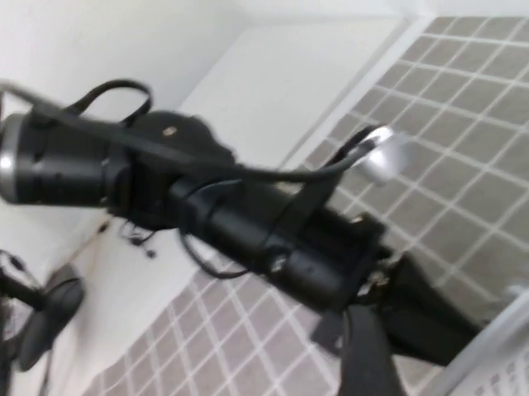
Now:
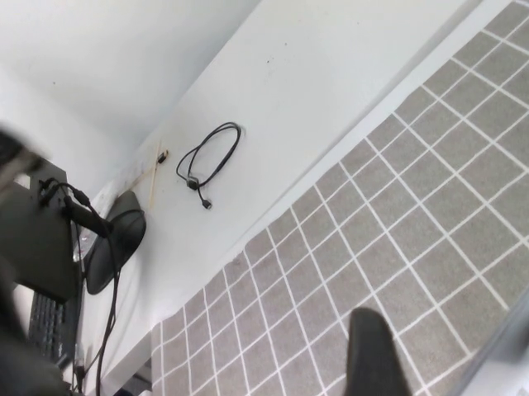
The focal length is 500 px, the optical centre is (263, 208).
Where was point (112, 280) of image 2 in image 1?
[45, 353]
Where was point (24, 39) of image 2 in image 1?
out of view
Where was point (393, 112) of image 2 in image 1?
[323, 139]
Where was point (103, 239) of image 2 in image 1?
[38, 313]
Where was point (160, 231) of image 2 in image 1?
[101, 291]
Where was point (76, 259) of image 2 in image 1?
[7, 338]
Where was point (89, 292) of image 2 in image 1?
[20, 370]
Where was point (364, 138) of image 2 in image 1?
[299, 164]
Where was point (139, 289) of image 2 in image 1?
[77, 350]
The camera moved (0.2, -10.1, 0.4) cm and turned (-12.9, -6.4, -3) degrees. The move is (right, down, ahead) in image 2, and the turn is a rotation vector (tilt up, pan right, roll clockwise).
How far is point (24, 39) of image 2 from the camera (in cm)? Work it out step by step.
Match in image 1: out of view, so can't triangulate
Depth by eye ≈ 105.4 cm
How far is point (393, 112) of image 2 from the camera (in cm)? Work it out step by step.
Match in image 1: (323, 139)
Lens distortion: small
Corrected for the turn = (323, 139) rotated by (12.9, 6.4, 3) degrees = (393, 21)
Shift in y = 21 - 112 = -91 px
Pixels from centre = 21 - 208 = -187 px
Depth = (focal length * move down - pixels from centre * move ahead) / shift = (500 * (-10.1) - (-187) * 0.4) / (-91) = (-5050 - (-74.8)) / (-91) = -4975.2 / (-91) = 54.7 cm
